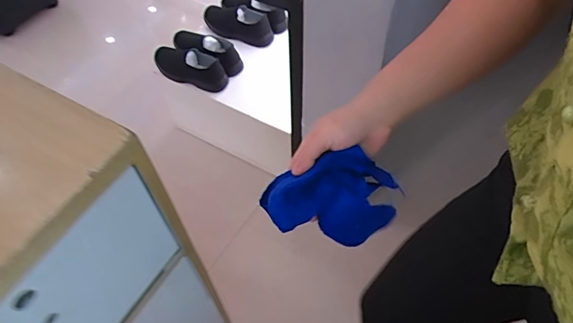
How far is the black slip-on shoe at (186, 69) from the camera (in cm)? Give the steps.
Edge pixels: (154, 55), (228, 78)
Actual span across the line of sight ≈ 27.3 cm
Span in pixels = √((228 - 154)² + (78 - 55)²) = 77 px
Focal length ≈ 430 px
Depth = focal length × actual span / span in pixels = 430 × 27.3 / 77 = 152.5 cm
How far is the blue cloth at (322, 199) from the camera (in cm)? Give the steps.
Edge pixels: (280, 231), (374, 162)
Actual span across the line of sight ≈ 12.7 cm
Span in pixels = √((374 - 280)² + (231 - 162)²) = 117 px
Depth = focal length × actual span / span in pixels = 430 × 12.7 / 117 = 46.7 cm
